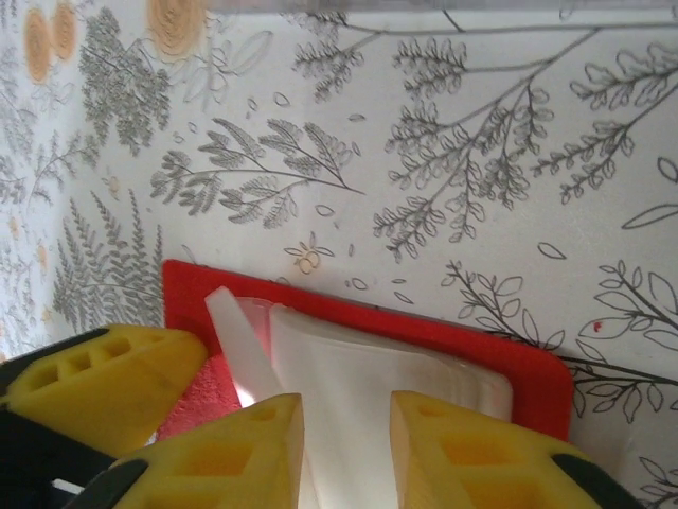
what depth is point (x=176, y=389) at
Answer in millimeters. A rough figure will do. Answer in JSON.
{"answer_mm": 162}

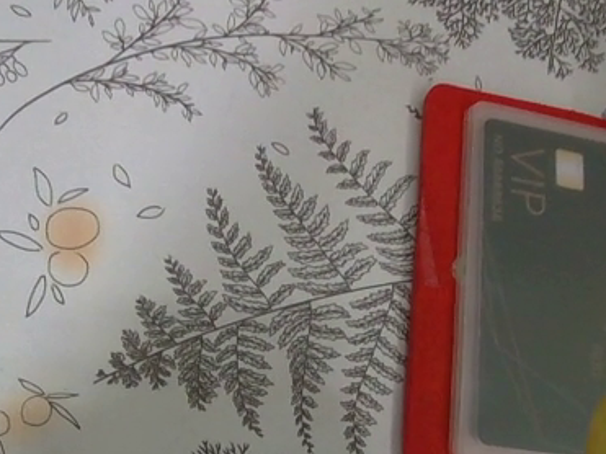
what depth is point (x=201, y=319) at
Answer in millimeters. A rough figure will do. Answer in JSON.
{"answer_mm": 157}

